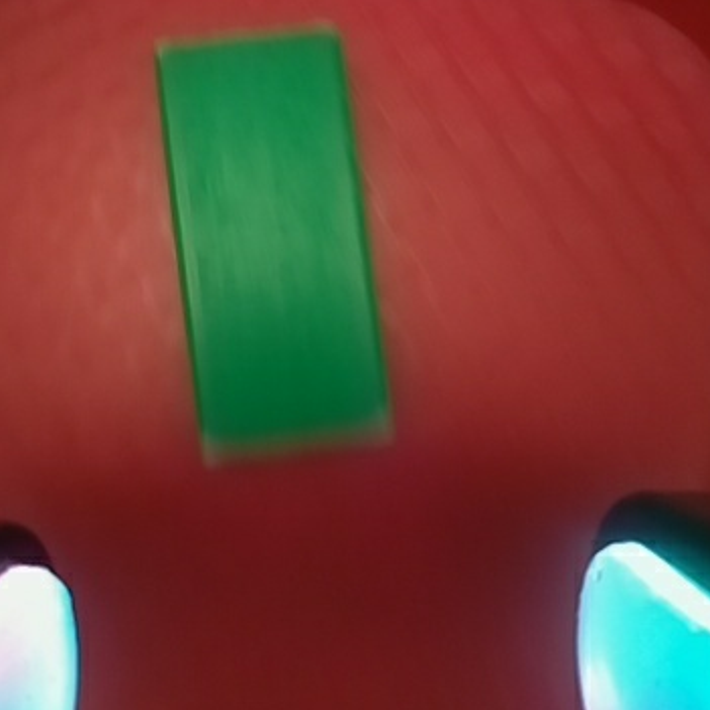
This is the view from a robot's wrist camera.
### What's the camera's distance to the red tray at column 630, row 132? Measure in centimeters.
12.7 cm

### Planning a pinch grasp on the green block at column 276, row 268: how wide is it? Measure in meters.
0.032 m

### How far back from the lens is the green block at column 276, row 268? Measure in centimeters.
11.3 cm

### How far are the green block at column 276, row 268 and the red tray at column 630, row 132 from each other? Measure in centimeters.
7.5 cm

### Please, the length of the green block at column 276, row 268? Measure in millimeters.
70 mm

